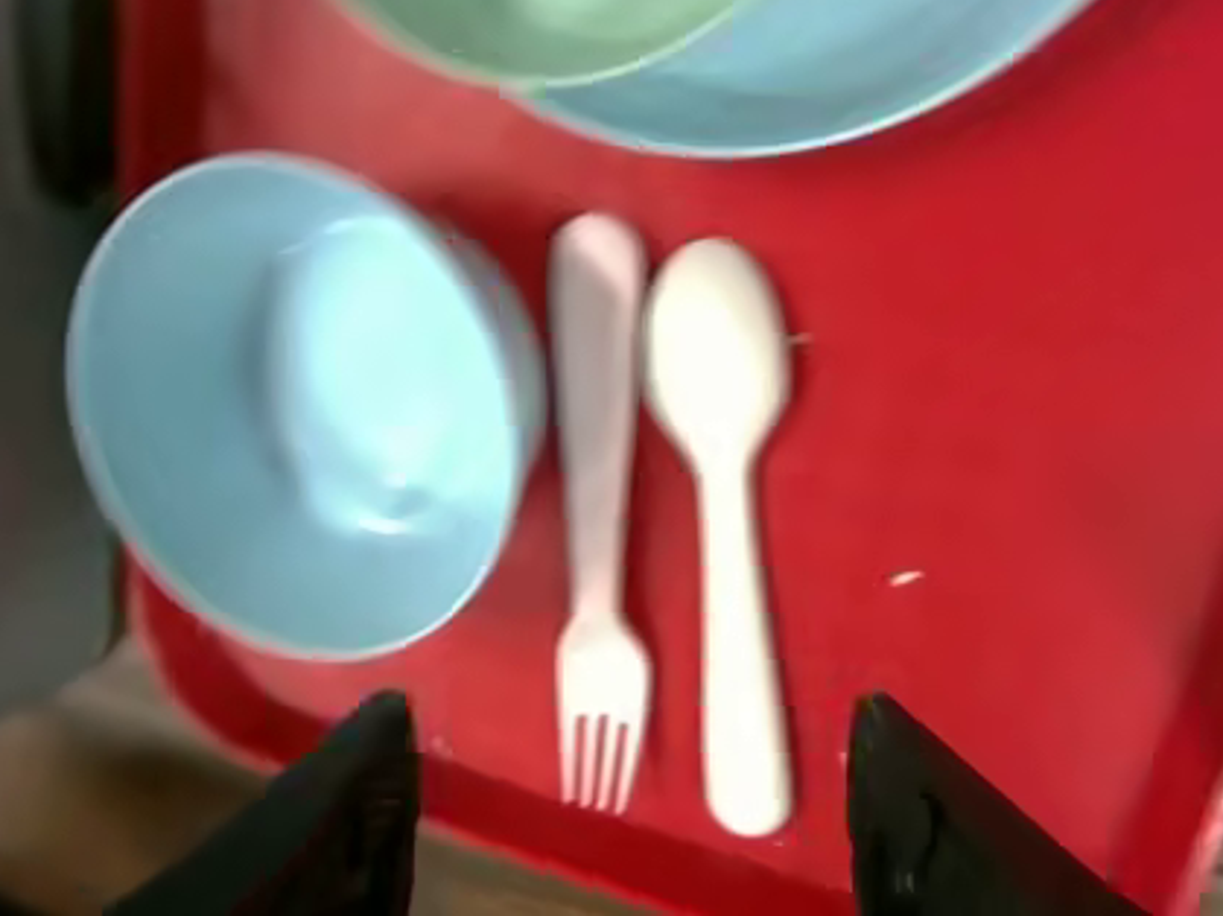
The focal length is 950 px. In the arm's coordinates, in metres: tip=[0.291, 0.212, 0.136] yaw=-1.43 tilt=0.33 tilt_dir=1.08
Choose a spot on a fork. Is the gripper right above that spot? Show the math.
Fork: pixel (596, 258)
Where the gripper would land: (790, 403)
Offset right in the picture: about -0.047 m
Offset up in the picture: about 0.033 m
Picture right, in the arm's axes = (cos(yaw), sin(yaw)) = (cos(-1.43), sin(-1.43)) = (0.140, -0.990)
Picture up, in the arm's axes = (-sin(yaw), cos(yaw)) = (0.990, 0.140)
Move = offset right * picture right + offset up * picture up = -0.047 * (0.140, -0.990) + 0.033 * (0.990, 0.140) = (0.026, 0.051) m
Goal = tip + move = (0.291, 0.212) + (0.026, 0.051) = (0.317, 0.263) m
Distance to move = sqrt(0.026^2 + 0.051^2) = 0.057 m
Lined up (within 0.02 m)? 0.057 >= 0.02, so no
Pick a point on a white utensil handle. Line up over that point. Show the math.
White utensil handle: pixel (745, 730)
Where the gripper would land: (790, 403)
Offset right in the picture: about -0.007 m
Offset up in the picture: about -0.088 m
Picture right, in the arm's axes = (cos(yaw), sin(yaw)) = (cos(-1.43), sin(-1.43)) = (0.140, -0.990)
Picture up, in the arm's axes = (-sin(yaw), cos(yaw)) = (0.990, 0.140)
Move = offset right * picture right + offset up * picture up = -0.007 * (0.140, -0.990) + (-0.088) * (0.990, 0.140) = (-0.088, -0.005) m
Goal = tip + move = (0.291, 0.212) + (-0.088, -0.005) = (0.203, 0.207) m
Distance to move = sqrt((-0.088)^2 + (-0.005)^2) = 0.088 m
Lined up before moving (within 0.02 m)? 0.088 >= 0.02, so no
